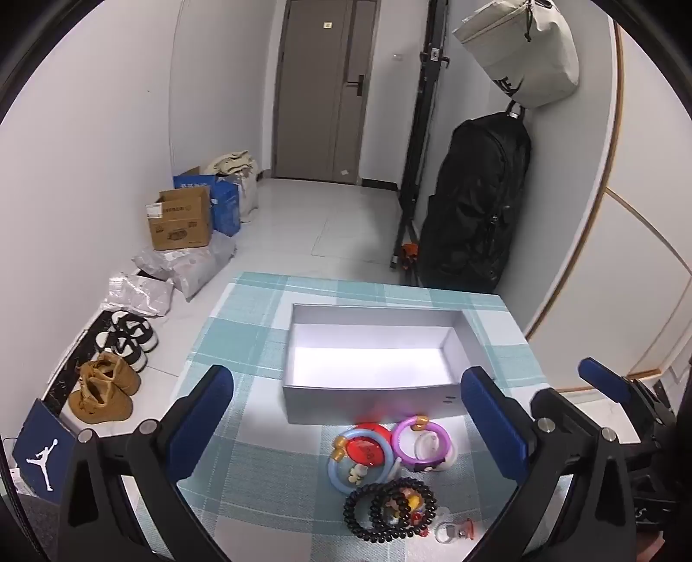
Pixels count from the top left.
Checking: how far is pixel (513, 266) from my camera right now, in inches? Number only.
19.8

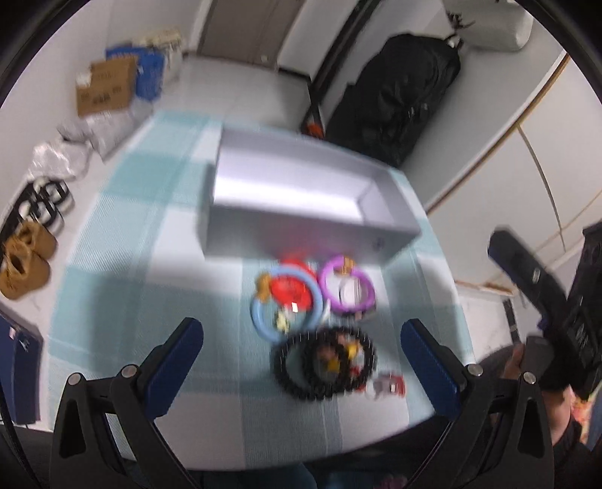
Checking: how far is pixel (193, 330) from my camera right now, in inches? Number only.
3.6

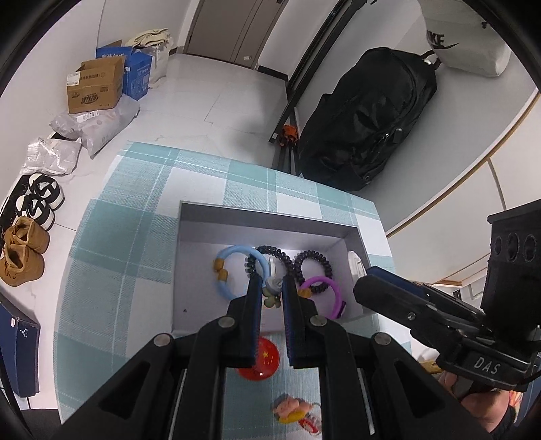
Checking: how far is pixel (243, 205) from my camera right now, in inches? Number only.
9.9

